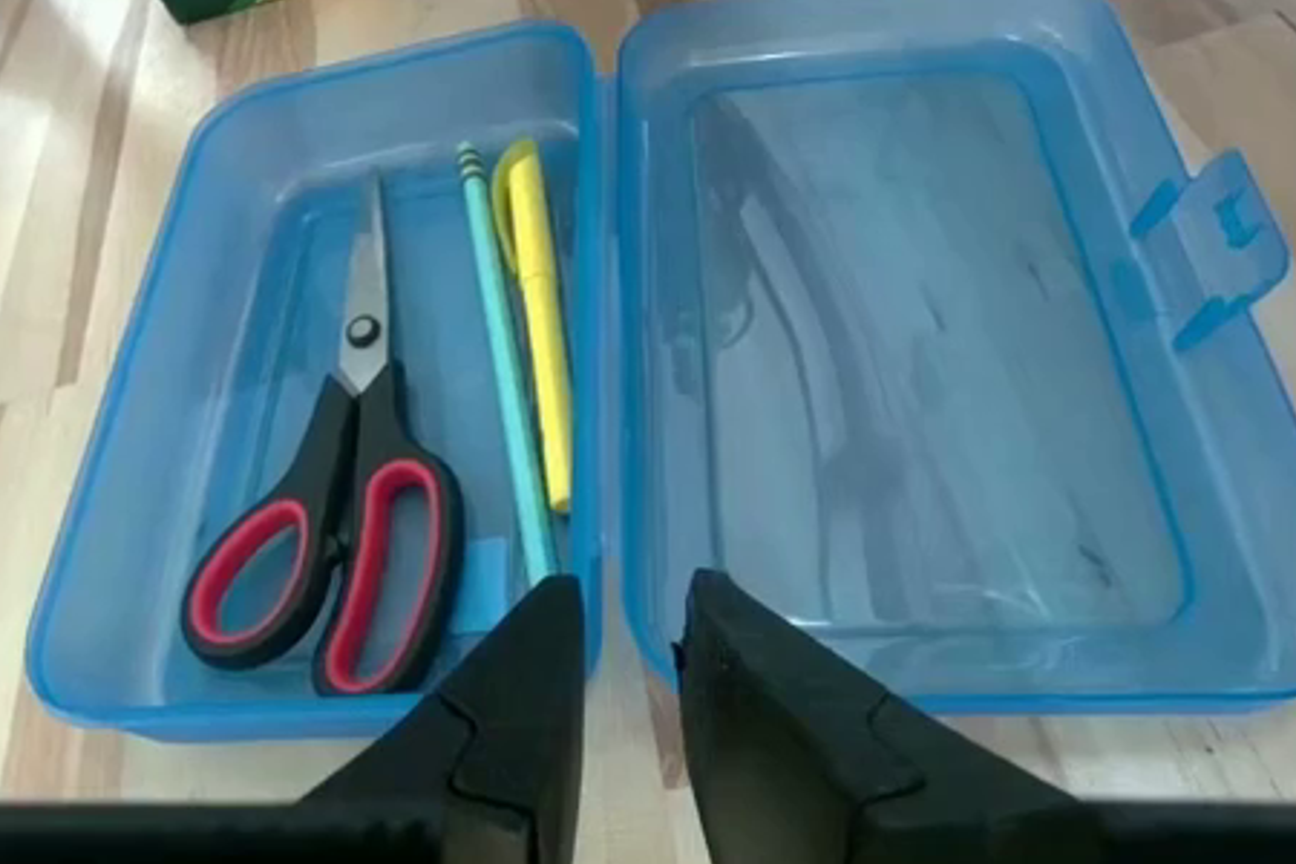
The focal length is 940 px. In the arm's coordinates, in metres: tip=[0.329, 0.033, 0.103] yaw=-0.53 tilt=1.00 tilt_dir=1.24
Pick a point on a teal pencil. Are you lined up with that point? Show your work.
Teal pencil: at (505, 349)
Going straight down, the gripper lands at: (737, 834)
Error right in the image ≈ -0.047 m
Error up in the image ≈ 0.130 m
Image right, in the arm's axes = (cos(yaw), sin(yaw)) = (cos(-0.53), sin(-0.53)) = (0.863, -0.506)
Image up, in the arm's axes = (-sin(yaw), cos(yaw)) = (0.506, 0.863)
Move = error right * image right + error up * image up = -0.047 * (0.863, -0.506) + 0.130 * (0.506, 0.863) = (0.025, 0.136) m
Goal = tip + move = (0.329, 0.033) + (0.025, 0.136) = (0.354, 0.169) m
Distance to move = sqrt(0.025^2 + 0.136^2) = 0.138 m
Lined up (within 0.02 m)? 0.138 >= 0.02, so no
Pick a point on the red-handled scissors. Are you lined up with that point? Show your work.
Red-handled scissors: at (355, 436)
Going straight down, the gripper lands at: (737, 834)
Error right in the image ≈ -0.090 m
Error up in the image ≈ 0.108 m
Image right, in the arm's axes = (cos(yaw), sin(yaw)) = (cos(-0.53), sin(-0.53)) = (0.863, -0.506)
Image up, in the arm's axes = (-sin(yaw), cos(yaw)) = (0.506, 0.863)
Move = error right * image right + error up * image up = -0.090 * (0.863, -0.506) + 0.108 * (0.506, 0.863) = (-0.023, 0.139) m
Goal = tip + move = (0.329, 0.033) + (-0.023, 0.139) = (0.306, 0.172) m
Distance to move = sqrt((-0.023)^2 + 0.139^2) = 0.141 m
Lined up (within 0.02 m)? 0.141 >= 0.02, so no
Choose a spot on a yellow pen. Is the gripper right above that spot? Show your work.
Yellow pen: at (522, 223)
Going straight down, the gripper lands at: (737, 834)
Error right in the image ≈ -0.040 m
Error up in the image ≈ 0.173 m
Image right, in the arm's axes = (cos(yaw), sin(yaw)) = (cos(-0.53), sin(-0.53)) = (0.863, -0.506)
Image up, in the arm's axes = (-sin(yaw), cos(yaw)) = (0.506, 0.863)
Move = error right * image right + error up * image up = -0.040 * (0.863, -0.506) + 0.173 * (0.506, 0.863) = (0.053, 0.170) m
Goal = tip + move = (0.329, 0.033) + (0.053, 0.170) = (0.382, 0.203) m
Distance to move = sqrt(0.053^2 + 0.170^2) = 0.178 m
Lined up (within 0.02 m)? 0.178 >= 0.02, so no
